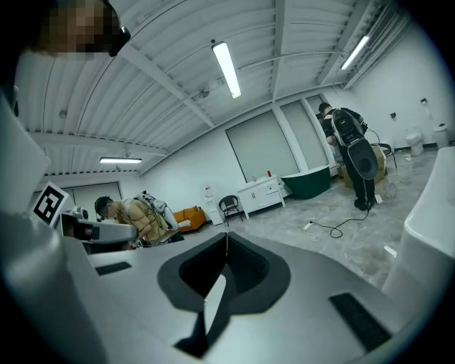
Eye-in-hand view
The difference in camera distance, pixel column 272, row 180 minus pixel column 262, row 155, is -0.65m.
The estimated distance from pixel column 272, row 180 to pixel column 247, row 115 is 2.18m.
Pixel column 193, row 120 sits 2.66m from the camera.
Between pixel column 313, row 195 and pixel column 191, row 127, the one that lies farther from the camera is pixel column 191, row 127.
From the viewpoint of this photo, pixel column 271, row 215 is 2.33m away.
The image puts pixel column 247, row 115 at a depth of 3.04m.
